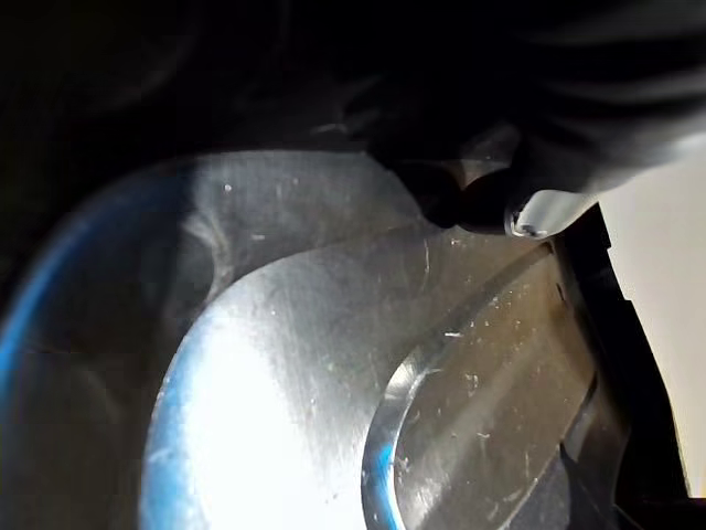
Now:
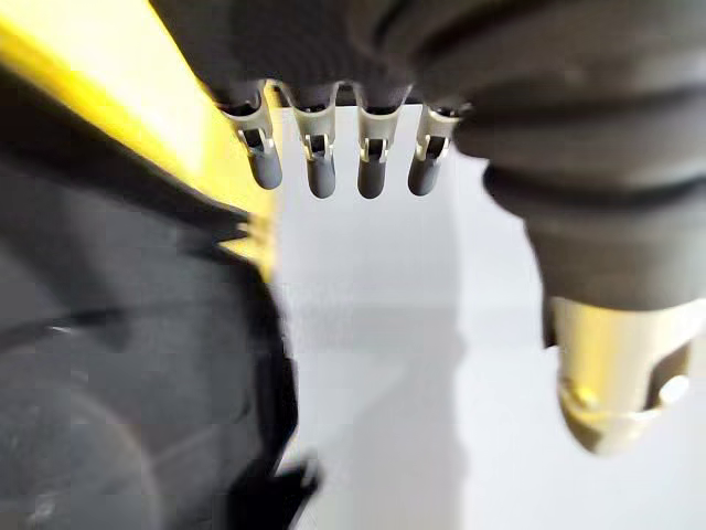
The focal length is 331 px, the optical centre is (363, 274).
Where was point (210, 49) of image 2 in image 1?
on the gripper
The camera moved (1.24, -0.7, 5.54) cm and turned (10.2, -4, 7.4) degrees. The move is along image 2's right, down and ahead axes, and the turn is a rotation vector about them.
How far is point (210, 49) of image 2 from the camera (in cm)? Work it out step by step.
Match in image 1: it moves with the camera, so can't triangulate
Depth by eye ~ 6.6 cm
